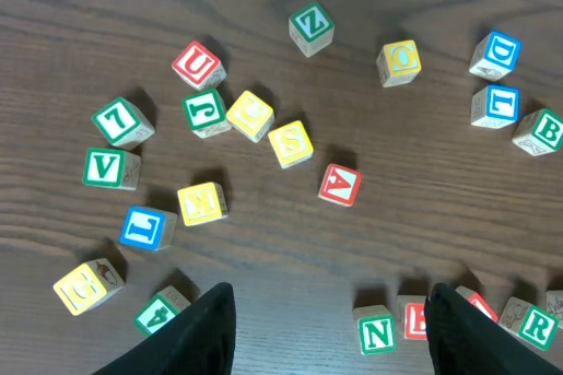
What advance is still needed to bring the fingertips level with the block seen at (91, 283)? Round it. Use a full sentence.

Moving straight along its axis, the tool tip reaches the level of the block seen at (91, 283) after 14 centimeters.

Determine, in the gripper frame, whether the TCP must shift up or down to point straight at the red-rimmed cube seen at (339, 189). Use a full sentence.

To aim directly at the red-rimmed cube seen at (339, 189), the end effector must shift, in its own frame, down.

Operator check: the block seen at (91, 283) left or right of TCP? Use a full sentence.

To grasp the block seen at (91, 283), the jaws have to slide left.

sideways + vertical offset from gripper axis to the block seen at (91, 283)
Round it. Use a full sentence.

Aligning the claw with the block seen at (91, 283) in the gripper frame takes 18 centimeters left and 12 centimeters down.

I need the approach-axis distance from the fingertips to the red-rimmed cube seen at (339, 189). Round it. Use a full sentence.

Projected onto the approach axis, the distance from the fingertips to the red-rimmed cube seen at (339, 189) comes to 19 centimeters.

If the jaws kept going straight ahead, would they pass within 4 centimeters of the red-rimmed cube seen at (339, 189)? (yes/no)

no

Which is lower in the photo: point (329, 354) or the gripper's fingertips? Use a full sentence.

In the photo, point (329, 354) appears lower than the gripper's fingertips.

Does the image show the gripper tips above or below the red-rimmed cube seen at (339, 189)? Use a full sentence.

In the image, the gripper tips are below the red-rimmed cube seen at (339, 189).

